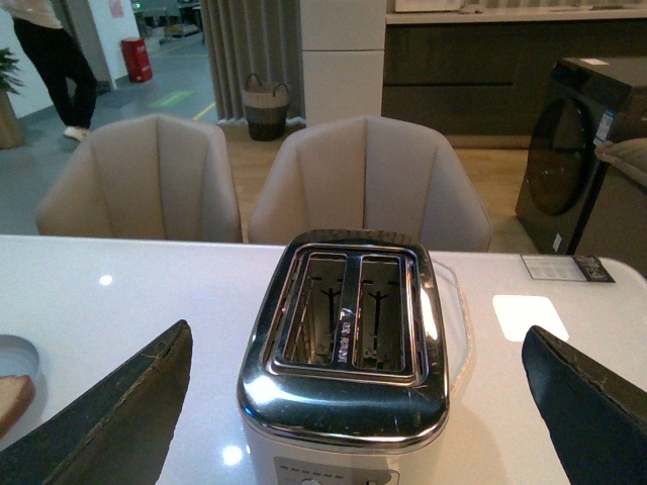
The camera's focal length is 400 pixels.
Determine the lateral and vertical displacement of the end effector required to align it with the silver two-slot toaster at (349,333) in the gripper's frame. Right 0.012 metres / down 0.151 metres.
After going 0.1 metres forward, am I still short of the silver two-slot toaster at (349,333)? Yes.
